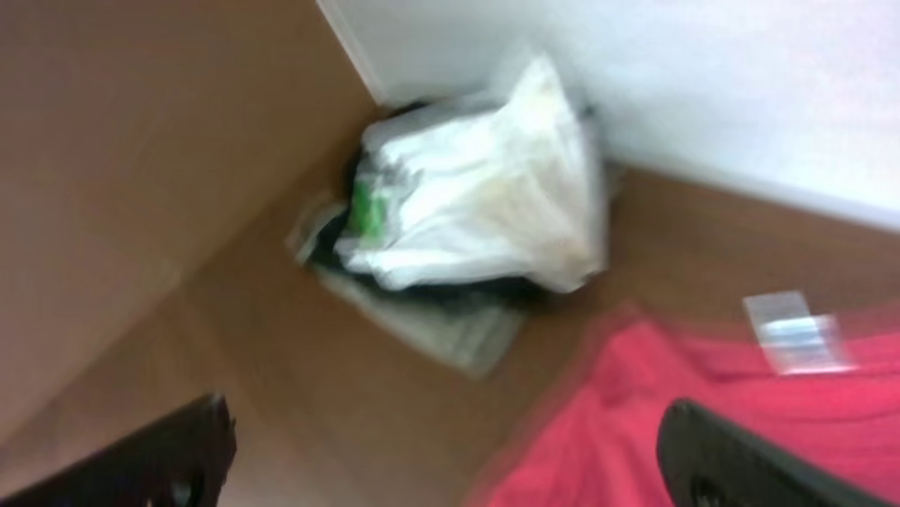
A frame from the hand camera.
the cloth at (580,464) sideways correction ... right: 0.090 meters
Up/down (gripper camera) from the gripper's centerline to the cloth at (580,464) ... down
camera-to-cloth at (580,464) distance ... 0.306 meters
